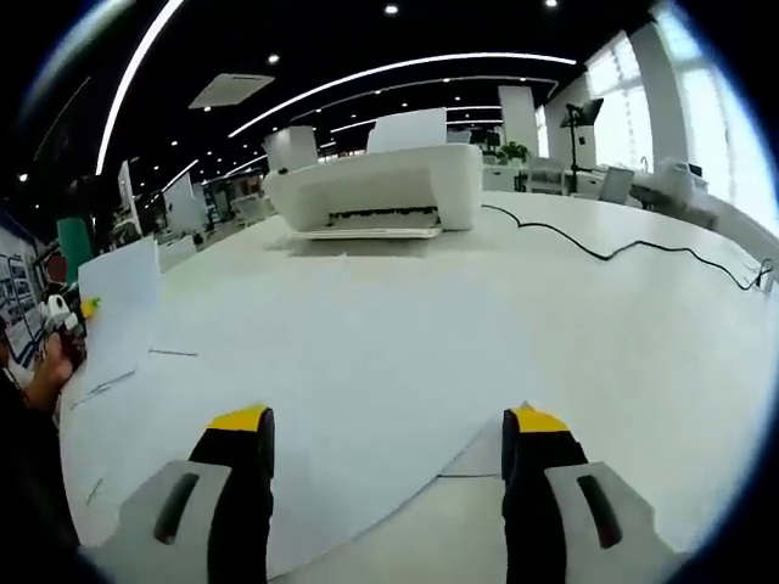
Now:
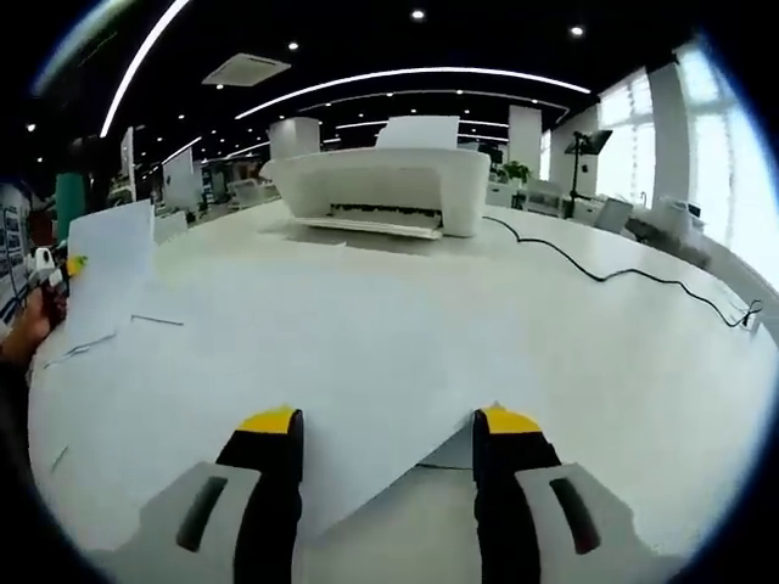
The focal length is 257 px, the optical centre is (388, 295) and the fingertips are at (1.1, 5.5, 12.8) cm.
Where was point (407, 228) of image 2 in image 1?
[404, 230]
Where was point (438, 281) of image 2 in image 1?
[438, 282]
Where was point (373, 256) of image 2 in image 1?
[374, 262]
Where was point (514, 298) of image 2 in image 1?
[515, 292]
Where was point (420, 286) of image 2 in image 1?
[420, 290]
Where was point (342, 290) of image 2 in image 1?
[345, 303]
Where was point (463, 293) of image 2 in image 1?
[462, 293]
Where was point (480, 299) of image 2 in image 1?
[480, 297]
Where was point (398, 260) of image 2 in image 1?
[399, 264]
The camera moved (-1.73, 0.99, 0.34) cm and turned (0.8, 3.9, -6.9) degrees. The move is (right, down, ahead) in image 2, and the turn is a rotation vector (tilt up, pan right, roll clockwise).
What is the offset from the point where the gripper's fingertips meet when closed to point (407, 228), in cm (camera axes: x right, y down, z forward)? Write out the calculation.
In image 1: (404, 230)
Lens distortion: small
Without the rotation = (404, 230) rotated by (-0.8, -3.9, 6.9) degrees = (394, 235)
Shift in x = 394 - 407 = -13 px
Pixels from centre = 394 - 388 = 6 px
Depth = (focal length * move right - pixels from centre * move ahead) / shift = (257 * (-1.73) - 6 * 0.34) / (-13) = (-444.61 - 2.04) / (-13) = -446.65 / (-13) = 34.4 cm
Right of the camera ≈ 2.6 cm
Down from the camera ≈ -9.3 cm
Offset = (right, down, depth) - fingertips = (2.6, -9.3, 34.4) - (1.1, 5.5, 12.8) = (1.5, -14.8, 21.6) cm
Is that point where the fingertips would close? no
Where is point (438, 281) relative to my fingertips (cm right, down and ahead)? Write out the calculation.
In image 1: (438, 282)
Lens distortion: small
Without the rotation = (438, 282) rotated by (-0.8, -3.9, 6.9) degrees = (421, 291)
Shift in x = 421 - 438 = -17 px
Pixels from centre = 421 - 388 = 33 px
Depth = (focal length * move right - pixels from centre * move ahead) / shift = (257 * (-1.73) - 33 * 0.34) / (-17) = (-444.61 - 11.22) / (-17) = -455.83 / (-17) = 26.8 cm
Right of the camera = (x - centre x) * depth / focal length = (438 - 388) * 26.8 / 257 = 5.2 cm
Down from the camera = (y - centre y) * depth / focal length = (281 - 295) * 26.8 / 257 = -1.5 cm
Offset = (right, down, depth) - fingertips = (5.2, -1.5, 26.8) - (1.1, 5.5, 12.8) = (4.1, -7.0, 14.0) cm
Is that point where the fingertips would close? no
